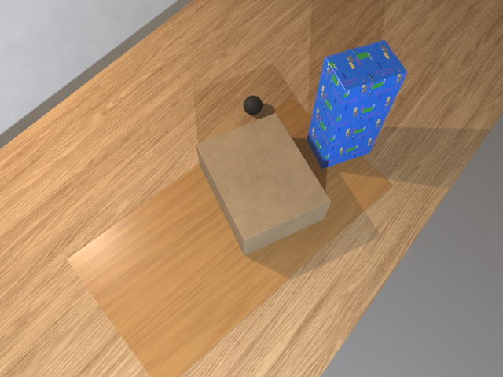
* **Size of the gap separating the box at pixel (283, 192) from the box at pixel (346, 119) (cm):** 4.9
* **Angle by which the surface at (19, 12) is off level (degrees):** 90
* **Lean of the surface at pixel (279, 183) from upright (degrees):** 90
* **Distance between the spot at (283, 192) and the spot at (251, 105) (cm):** 22.9
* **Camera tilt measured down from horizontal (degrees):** 63
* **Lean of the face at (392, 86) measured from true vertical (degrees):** 0
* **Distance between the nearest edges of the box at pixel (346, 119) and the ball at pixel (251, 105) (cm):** 11.0
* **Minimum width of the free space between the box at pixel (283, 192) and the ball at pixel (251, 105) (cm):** 5.5
